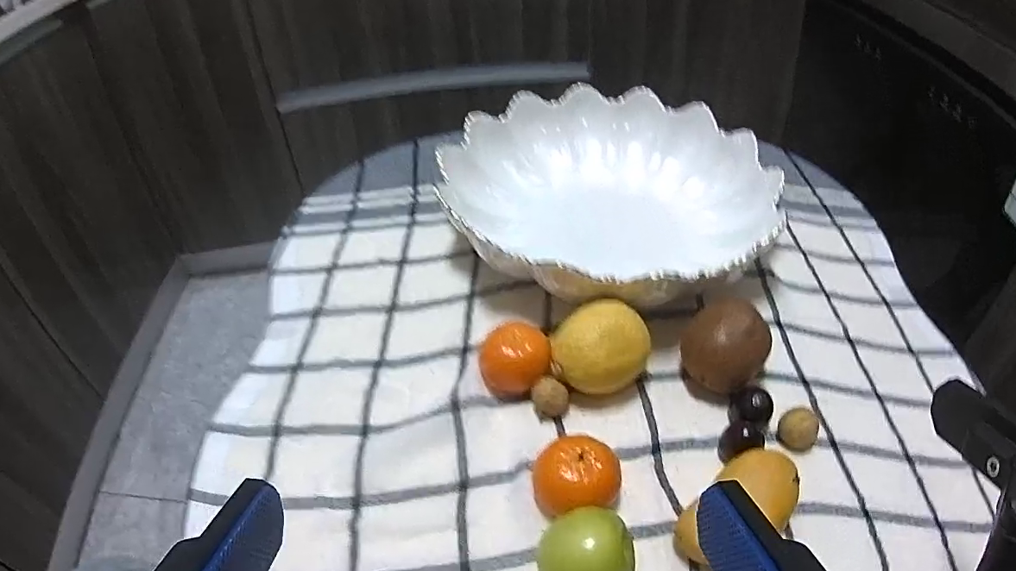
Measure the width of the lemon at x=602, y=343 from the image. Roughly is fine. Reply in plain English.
0.06 m or so.
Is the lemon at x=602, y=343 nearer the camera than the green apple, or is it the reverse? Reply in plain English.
Pretty sure it's the green apple.
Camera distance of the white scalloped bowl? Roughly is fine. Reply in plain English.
About 0.47 m.
